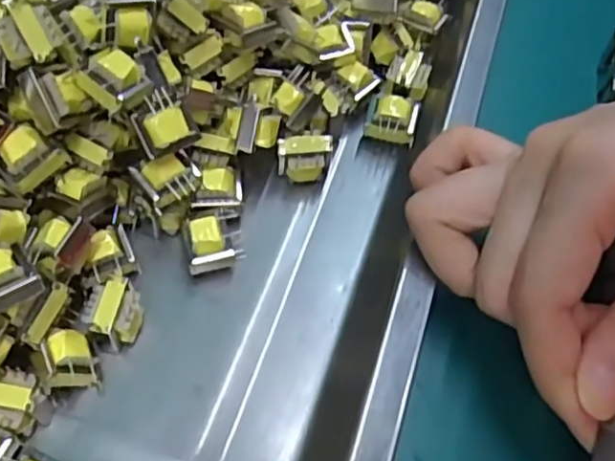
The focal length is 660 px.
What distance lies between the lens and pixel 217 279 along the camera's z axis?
0.233 metres

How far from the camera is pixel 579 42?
691 millimetres

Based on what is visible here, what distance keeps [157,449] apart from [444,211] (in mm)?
115

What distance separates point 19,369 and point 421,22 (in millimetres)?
209

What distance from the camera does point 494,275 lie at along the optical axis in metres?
0.197

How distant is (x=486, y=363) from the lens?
0.224 metres

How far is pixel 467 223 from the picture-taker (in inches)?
8.30

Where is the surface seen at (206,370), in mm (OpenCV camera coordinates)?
(-33, 46, 217)

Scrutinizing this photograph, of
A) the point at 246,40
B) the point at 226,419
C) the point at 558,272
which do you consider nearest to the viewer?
the point at 558,272

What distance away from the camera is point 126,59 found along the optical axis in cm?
20.6

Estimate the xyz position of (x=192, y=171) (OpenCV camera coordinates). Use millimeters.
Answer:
(-39, -20, 223)

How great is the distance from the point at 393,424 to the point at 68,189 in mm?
126

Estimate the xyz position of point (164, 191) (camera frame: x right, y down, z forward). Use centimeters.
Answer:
(-4.8, -1.3, 22.0)

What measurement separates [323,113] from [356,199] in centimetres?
3.6

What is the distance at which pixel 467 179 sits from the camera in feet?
0.702

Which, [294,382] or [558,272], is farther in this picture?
[294,382]

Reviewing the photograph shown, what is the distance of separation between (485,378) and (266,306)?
77 mm

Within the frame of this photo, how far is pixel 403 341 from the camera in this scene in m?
0.208

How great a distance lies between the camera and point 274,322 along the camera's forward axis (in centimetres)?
22.6

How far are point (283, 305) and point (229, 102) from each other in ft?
0.259

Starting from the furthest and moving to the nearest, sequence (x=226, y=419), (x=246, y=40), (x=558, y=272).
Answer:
1. (x=246, y=40)
2. (x=226, y=419)
3. (x=558, y=272)

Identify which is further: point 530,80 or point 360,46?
point 530,80

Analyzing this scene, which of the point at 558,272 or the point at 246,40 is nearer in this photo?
the point at 558,272
